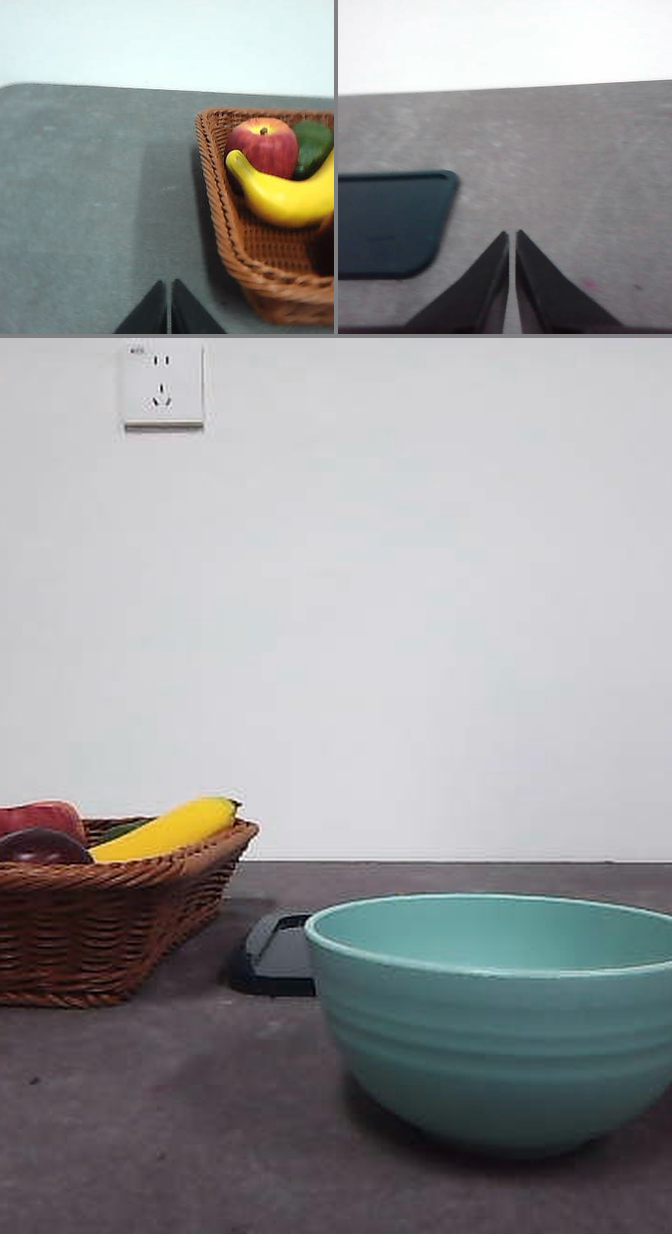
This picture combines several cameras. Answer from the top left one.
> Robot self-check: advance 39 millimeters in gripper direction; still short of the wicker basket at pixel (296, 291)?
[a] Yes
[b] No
[a] Yes
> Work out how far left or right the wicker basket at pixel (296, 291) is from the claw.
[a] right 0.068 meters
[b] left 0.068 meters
[a] right 0.068 meters
